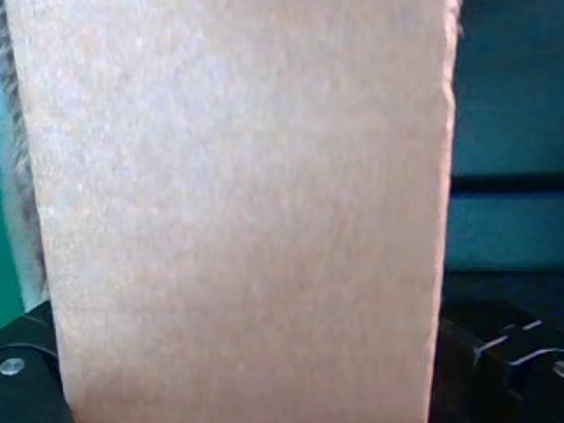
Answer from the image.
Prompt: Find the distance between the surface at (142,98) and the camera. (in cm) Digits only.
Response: 10.1

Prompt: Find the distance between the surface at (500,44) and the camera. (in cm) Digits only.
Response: 40.0

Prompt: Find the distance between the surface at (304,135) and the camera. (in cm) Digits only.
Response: 10.3

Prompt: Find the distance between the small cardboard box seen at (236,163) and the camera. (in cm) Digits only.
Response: 10.4

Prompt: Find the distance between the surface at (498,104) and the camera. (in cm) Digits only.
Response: 41.1

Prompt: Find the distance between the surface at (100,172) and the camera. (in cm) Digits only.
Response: 10.3

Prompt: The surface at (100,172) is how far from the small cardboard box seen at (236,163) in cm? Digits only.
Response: 1.9

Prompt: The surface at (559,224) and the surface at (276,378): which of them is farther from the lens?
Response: surface at (559,224)

